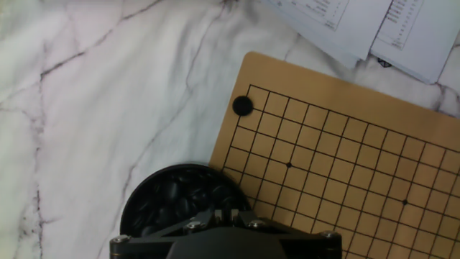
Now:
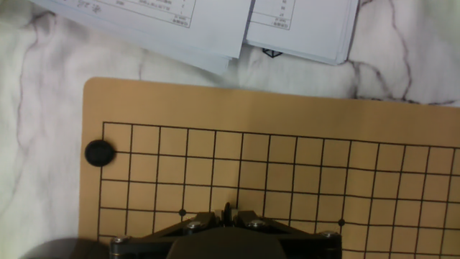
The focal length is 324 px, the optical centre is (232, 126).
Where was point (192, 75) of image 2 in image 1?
[322, 66]
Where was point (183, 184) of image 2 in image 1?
[294, 144]
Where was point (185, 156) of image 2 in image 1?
[301, 124]
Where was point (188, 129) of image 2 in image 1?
[309, 105]
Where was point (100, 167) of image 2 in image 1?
[239, 116]
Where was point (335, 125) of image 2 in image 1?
[418, 128]
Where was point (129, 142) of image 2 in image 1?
[264, 103]
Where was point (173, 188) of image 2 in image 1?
[287, 145]
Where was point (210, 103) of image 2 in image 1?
[330, 89]
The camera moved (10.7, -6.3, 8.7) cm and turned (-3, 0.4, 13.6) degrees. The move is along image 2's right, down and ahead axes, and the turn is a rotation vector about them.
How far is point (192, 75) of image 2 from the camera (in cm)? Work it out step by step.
In image 1: (322, 66)
Lens distortion: small
With the camera's turn undone = (322, 66) rotated by (3, -0.4, -13.6) degrees = (302, 29)
Parallax in x = 302 - 192 = 110 px
Pixels from centre = 302 - 232 = 70 px
Depth = (focal length * move right - pixels from centre * move ahead) / parallax = (324 * 10.7 - 70 * 8.7) / 110 = (3466.8 - 609) / 110 = 2857.8 / 110 = 26.0 cm
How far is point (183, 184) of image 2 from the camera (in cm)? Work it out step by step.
In image 1: (294, 144)
Lens distortion: small
With the camera's turn undone = (294, 144) rotated by (3, -0.4, -13.6) degrees = (292, 112)
Parallax in x = 292 - 183 = 109 px
Pixels from centre = 292 - 232 = 60 px
Depth = (focal length * move right - pixels from centre * move ahead) / parallax = (324 * 10.7 - 60 * 8.7) / 109 = (3466.8 - 522) / 109 = 2944.8 / 109 = 27.0 cm
